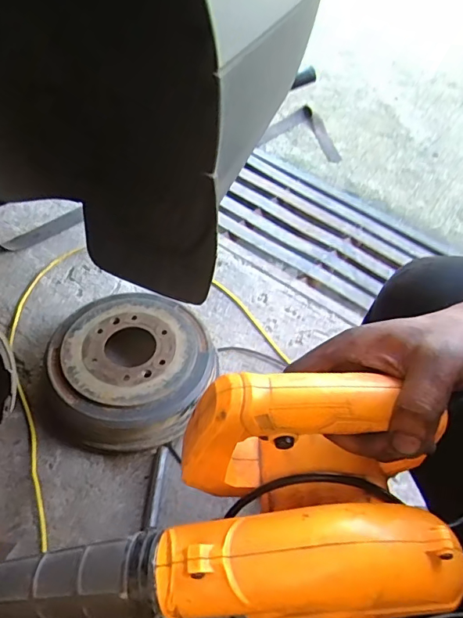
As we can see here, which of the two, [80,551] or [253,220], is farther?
[253,220]

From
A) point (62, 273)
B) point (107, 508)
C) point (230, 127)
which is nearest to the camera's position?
point (107, 508)

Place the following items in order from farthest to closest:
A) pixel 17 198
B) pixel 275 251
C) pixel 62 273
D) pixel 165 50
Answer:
pixel 275 251 > pixel 62 273 > pixel 17 198 > pixel 165 50

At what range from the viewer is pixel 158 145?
1.777 ft

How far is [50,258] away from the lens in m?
1.115

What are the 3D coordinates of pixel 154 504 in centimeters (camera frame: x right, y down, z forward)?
(-12.3, 31.3, 74.7)

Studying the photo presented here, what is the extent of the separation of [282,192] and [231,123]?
0.502m

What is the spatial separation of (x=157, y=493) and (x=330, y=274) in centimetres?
68.5

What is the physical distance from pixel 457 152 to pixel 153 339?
63.23 inches

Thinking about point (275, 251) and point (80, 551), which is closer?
point (80, 551)

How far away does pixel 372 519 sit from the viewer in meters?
0.259

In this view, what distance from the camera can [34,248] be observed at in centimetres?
113.7

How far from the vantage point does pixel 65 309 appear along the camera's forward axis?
1038mm

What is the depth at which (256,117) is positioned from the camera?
0.976m

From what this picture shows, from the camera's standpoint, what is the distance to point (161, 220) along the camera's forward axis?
64.4 cm

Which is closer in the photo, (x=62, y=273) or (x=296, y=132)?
(x=62, y=273)

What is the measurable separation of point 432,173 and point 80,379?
1.462 metres

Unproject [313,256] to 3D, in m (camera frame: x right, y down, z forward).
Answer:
(0.221, -0.143, 1.268)

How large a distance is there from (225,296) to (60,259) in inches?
15.98

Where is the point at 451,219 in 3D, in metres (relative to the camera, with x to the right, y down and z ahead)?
(0.712, -0.289, 1.513)

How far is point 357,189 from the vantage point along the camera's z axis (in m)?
1.556

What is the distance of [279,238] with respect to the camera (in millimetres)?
1301

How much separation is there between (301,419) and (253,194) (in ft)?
3.980
